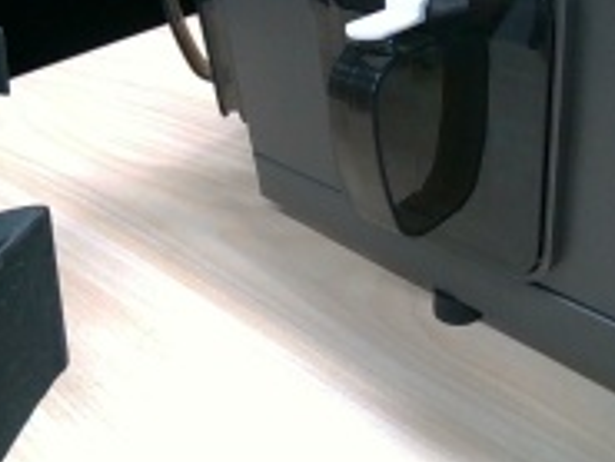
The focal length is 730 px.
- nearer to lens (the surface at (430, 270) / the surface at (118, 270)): surface at (430, 270)
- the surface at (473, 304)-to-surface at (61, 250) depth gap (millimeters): 73
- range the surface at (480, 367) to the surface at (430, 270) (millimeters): 41
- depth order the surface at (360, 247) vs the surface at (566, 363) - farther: surface at (360, 247)
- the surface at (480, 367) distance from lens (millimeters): 226
